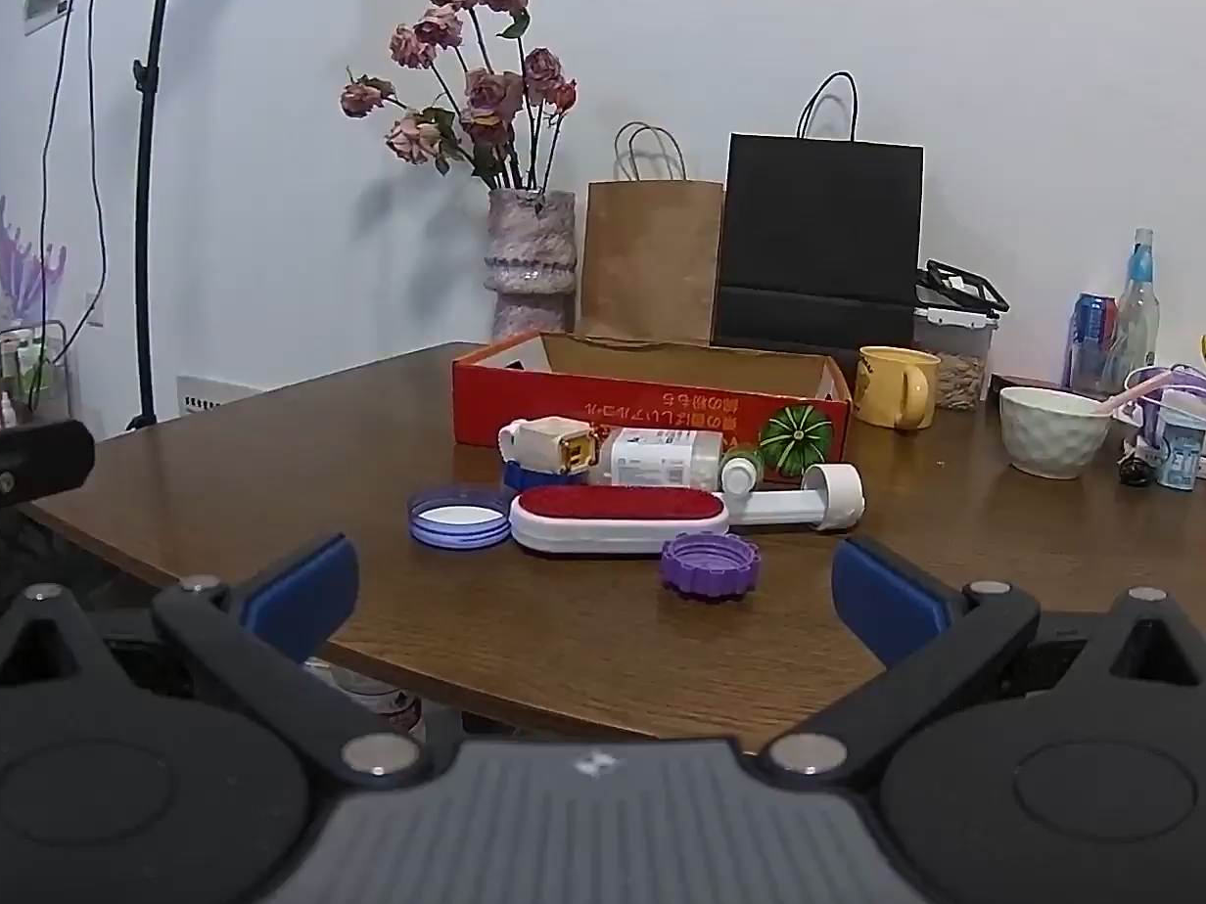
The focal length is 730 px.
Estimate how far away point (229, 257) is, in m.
1.35
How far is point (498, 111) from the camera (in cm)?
88.2
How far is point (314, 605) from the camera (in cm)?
10.4
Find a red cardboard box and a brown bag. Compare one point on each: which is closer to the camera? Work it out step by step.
Red cardboard box: at (544, 384), depth ≈ 58.9 cm
Brown bag: at (647, 278), depth ≈ 98.3 cm
Comparison: 58.9 < 98.3
Answer: red cardboard box
